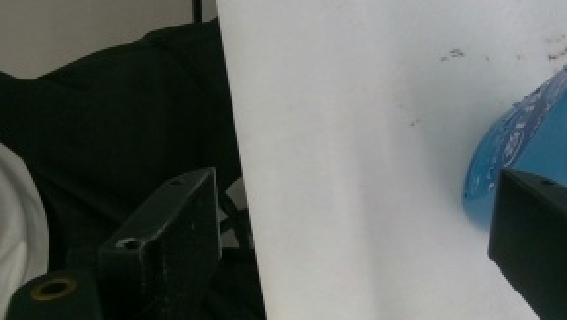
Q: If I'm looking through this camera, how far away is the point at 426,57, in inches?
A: Roughly 11.6 in
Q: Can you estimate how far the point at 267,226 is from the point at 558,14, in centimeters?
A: Roughly 25.1 cm
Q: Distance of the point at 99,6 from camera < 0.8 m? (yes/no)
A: No
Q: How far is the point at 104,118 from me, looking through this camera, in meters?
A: Roughly 0.413 m
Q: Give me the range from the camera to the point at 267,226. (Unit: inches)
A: Roughly 11.3 in
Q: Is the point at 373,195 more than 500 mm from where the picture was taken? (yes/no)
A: No
